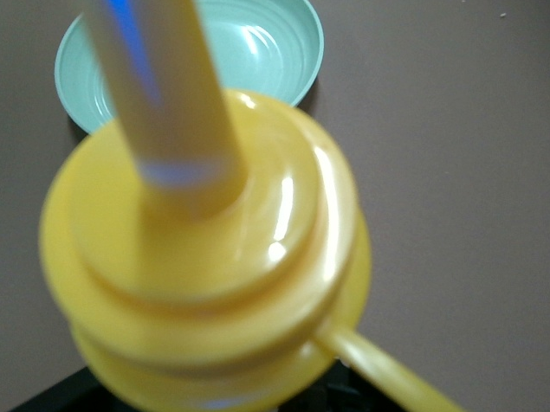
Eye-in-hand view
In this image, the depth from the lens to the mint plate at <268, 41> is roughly two hundred seventy-nine millimetres.
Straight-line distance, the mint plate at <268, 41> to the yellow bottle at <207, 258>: two hundred forty-seven millimetres.
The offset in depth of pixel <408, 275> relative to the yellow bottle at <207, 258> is one hundred fifteen millimetres.
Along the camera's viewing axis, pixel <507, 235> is two hundred six millimetres out.
